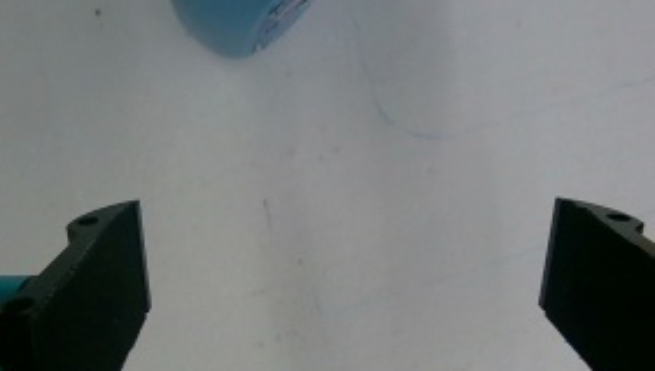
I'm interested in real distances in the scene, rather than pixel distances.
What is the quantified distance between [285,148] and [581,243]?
164 mm

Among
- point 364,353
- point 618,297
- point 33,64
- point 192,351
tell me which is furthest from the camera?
point 364,353

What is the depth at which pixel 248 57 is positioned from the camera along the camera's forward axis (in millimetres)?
233

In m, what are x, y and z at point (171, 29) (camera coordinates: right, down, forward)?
(-0.071, -0.071, 0.226)

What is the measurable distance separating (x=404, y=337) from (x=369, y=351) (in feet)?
0.066

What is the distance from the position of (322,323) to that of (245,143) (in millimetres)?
100

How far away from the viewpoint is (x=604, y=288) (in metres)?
0.091

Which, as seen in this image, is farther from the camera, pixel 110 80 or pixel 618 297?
pixel 110 80

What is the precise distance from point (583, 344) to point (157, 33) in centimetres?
20.4

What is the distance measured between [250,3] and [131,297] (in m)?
0.074

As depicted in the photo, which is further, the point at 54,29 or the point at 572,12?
the point at 572,12

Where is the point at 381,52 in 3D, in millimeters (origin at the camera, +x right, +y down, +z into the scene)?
(25, -64, 248)

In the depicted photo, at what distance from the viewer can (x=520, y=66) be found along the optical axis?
0.868 feet

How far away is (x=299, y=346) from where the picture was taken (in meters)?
0.259

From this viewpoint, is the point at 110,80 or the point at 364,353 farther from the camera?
the point at 364,353

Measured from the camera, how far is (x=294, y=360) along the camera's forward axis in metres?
0.259

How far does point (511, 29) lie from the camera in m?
0.261

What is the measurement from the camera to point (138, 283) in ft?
0.331

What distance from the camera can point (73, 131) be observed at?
222 mm

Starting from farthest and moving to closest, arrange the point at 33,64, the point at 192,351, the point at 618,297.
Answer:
the point at 192,351 > the point at 33,64 > the point at 618,297

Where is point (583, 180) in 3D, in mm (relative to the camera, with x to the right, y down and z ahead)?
(136, -2, 281)

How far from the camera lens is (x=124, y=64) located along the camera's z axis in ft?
0.733
